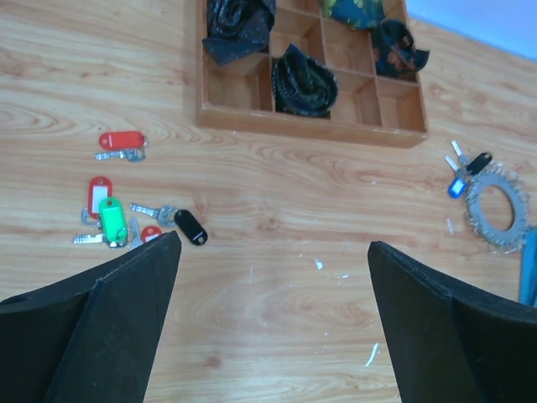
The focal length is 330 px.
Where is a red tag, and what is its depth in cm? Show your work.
Pixel: (112, 140)
Opposite edges: (99, 141), (145, 139)
Size in the image = sqrt((145 - 99)^2 + (141 - 139)^2) = 46 px
Real size ≈ 5.0 cm
Depth = focal length * real size / size in the image = 330 * 5.0 / 46 = 35.9 cm
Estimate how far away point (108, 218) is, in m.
0.352
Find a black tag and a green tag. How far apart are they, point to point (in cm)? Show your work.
Black tag: at (183, 218), depth ≈ 38.1 cm
Green tag: at (111, 209), depth ≈ 35.4 cm
Gap across the image ≈ 7.3 cm
Depth gap = 38.1 - 35.4 = 2.7 cm
Distance = sqrt(gap across the image^2 + depth gap^2) = sqrt(7.3^2 + 2.7^2) = 7.8 cm
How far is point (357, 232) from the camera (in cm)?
46.6
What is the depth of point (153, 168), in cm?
38.8
